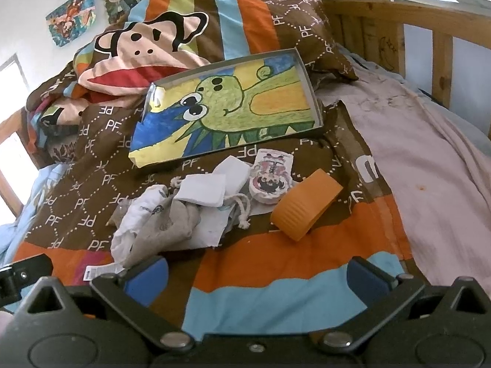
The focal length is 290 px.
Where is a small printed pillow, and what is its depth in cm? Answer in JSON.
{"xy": [269, 178], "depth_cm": 36.7}
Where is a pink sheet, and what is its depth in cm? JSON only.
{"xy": [445, 192], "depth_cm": 30.9}
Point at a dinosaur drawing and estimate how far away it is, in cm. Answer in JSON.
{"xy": [223, 108], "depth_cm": 54.0}
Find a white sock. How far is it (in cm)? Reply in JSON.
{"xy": [131, 223], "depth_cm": 32.9}
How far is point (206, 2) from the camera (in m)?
0.619
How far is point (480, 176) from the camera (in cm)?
30.5
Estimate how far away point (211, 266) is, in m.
0.302
